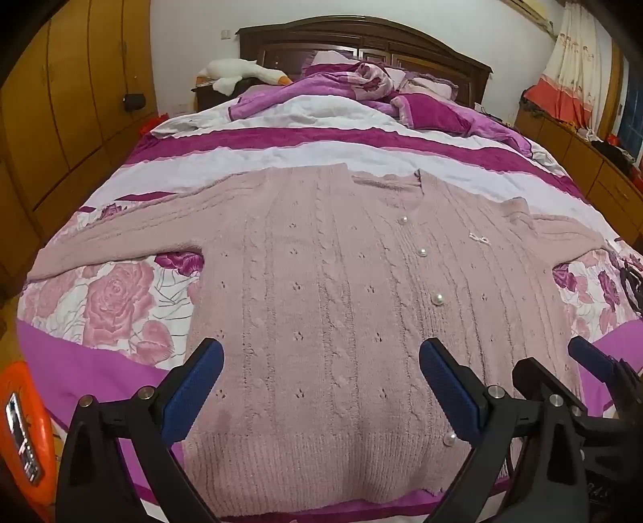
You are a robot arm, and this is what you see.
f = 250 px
- I want to know how far the crumpled purple quilt at column 362, row 93 is from the camera. Give it in m. Answer in JSON.
- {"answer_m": 0.700}
- Identify whichever of the point at column 269, row 118 and the point at column 469, row 362 lies farther from the camera. Answer in JSON.
- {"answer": "point at column 269, row 118"}
- Depth to the point at column 204, row 283, please. Give it in m. Answer in JSON.
- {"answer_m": 0.223}
- Looking at this photo, what's the depth of the point at column 134, row 196? Give it in m. Answer in JSON.
- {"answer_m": 0.335}
- how far between the pale pink knitted cardigan at column 322, row 290 and the crumpled purple quilt at column 362, row 93
Give it in m. Answer in JSON.
- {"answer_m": 0.807}
